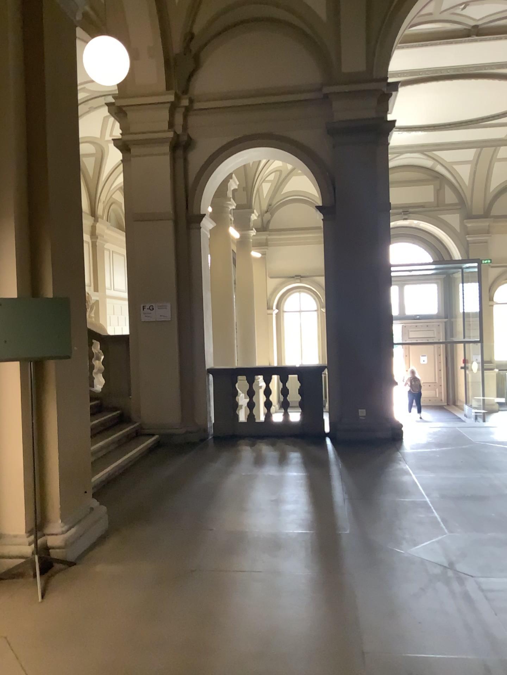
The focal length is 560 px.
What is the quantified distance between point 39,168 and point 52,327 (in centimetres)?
114

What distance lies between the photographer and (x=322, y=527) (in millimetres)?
4250

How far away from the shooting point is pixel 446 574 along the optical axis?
343 centimetres

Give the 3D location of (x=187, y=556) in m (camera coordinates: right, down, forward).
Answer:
(-0.44, 1.54, 3.81)

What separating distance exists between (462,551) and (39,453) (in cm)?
290

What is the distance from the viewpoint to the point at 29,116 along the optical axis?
151 inches

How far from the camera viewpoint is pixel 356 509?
4617mm

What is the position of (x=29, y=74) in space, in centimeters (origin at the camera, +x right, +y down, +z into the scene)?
(-152, -175, 383)

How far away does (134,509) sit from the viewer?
15.7 ft

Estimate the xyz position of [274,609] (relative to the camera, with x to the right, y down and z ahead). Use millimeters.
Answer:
(122, 1538, 3090)

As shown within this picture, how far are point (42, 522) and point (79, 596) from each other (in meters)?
0.72

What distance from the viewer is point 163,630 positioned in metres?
2.90

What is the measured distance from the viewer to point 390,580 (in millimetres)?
3379

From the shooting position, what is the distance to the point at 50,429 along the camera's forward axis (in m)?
3.77

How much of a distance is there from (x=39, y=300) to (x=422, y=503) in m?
3.41

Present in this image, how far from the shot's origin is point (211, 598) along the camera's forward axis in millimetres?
3221
